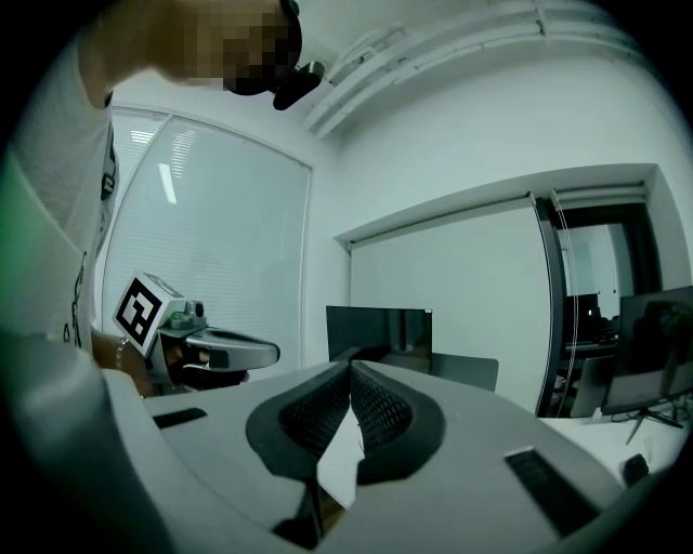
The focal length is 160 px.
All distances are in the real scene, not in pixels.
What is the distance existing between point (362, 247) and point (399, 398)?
130.6 centimetres

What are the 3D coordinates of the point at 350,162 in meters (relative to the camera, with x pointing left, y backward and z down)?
(-0.012, -1.382, -1.111)

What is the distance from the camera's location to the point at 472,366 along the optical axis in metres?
0.54

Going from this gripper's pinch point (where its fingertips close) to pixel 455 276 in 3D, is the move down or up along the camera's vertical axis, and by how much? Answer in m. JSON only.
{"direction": "up", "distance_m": 0.067}

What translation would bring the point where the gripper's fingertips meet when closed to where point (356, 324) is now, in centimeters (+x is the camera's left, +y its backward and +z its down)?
(-4.8, -75.3, 18.9)

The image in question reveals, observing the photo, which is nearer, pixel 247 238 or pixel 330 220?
pixel 247 238

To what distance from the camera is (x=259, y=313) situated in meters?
0.97

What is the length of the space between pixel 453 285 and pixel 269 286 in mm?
1127

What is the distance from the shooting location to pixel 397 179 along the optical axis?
0.99 metres

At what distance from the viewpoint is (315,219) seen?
4.208ft

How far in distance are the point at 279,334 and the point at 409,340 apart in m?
0.83

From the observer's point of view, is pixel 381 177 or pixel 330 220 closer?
pixel 381 177

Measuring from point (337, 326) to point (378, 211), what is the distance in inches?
31.61

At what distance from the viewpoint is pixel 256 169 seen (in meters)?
0.98

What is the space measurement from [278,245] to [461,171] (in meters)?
1.22

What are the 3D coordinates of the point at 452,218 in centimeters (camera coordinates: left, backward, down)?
(-61.1, -85.1, -36.2)

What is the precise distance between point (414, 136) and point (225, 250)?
4.869 feet

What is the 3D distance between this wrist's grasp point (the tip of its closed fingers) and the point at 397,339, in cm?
67.4

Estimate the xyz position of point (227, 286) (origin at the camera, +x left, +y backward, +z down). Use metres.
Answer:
(0.728, -0.859, 0.044)

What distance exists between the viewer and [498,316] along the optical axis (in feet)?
2.10

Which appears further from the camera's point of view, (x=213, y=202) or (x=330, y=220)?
(x=330, y=220)

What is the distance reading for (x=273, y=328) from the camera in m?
1.02

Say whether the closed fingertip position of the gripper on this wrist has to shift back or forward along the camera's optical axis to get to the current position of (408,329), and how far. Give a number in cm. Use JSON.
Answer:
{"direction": "forward", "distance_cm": 56.2}

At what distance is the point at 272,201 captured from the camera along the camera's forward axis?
3.522ft

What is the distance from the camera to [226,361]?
0.13 m

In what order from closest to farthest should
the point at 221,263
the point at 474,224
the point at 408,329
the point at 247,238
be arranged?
the point at 408,329
the point at 474,224
the point at 221,263
the point at 247,238

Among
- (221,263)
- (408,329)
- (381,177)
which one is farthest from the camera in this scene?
(381,177)
